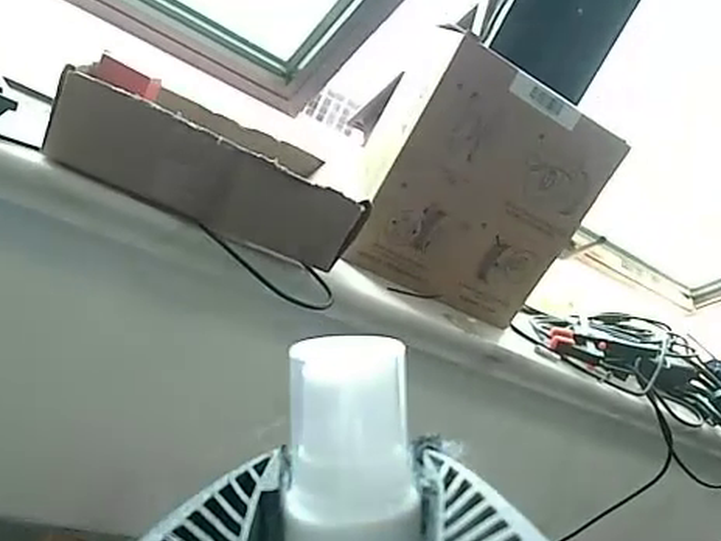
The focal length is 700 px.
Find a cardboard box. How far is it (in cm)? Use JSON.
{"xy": [487, 168], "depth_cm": 54.0}
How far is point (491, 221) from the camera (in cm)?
56.5
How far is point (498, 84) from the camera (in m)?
0.51
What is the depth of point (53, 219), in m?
0.42
